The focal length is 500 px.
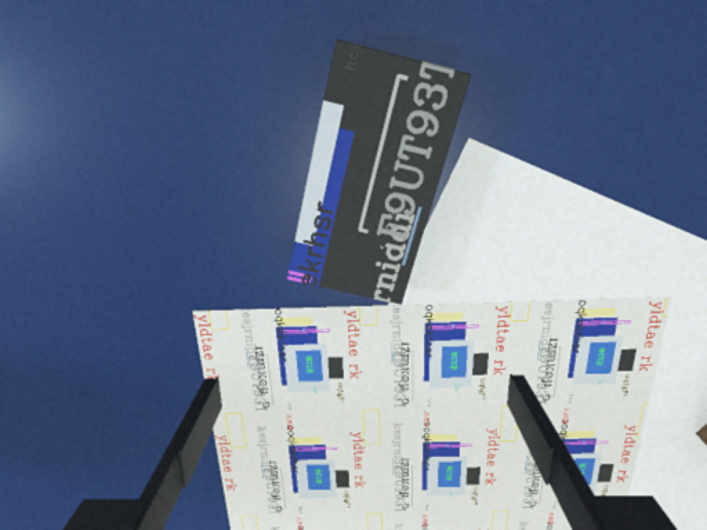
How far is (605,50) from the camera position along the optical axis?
0.256 meters

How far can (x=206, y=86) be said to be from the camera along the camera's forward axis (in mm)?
265

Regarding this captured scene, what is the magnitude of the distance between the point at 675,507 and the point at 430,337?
23.8cm

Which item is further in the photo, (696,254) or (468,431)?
(468,431)

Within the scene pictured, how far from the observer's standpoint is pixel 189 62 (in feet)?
0.854

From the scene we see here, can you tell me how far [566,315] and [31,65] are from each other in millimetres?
336

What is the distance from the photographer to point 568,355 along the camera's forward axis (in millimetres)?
322

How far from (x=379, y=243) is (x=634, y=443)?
9.48 inches

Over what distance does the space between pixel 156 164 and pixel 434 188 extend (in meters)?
0.155

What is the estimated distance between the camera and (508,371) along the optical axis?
1.074 feet

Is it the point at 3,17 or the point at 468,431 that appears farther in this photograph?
the point at 468,431

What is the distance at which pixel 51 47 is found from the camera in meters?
0.258

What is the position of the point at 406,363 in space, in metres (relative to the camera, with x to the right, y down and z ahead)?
(0.035, 0.065, 0.326)

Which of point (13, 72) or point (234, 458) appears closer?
point (13, 72)

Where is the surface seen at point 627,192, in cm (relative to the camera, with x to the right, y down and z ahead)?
(15.6, -4.1, 28.3)

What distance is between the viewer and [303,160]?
27.9 cm

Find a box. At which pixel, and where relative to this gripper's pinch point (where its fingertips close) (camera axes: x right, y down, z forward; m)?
(374, 170), offset (0.008, -0.087, 0.104)

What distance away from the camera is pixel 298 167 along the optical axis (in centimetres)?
28.0
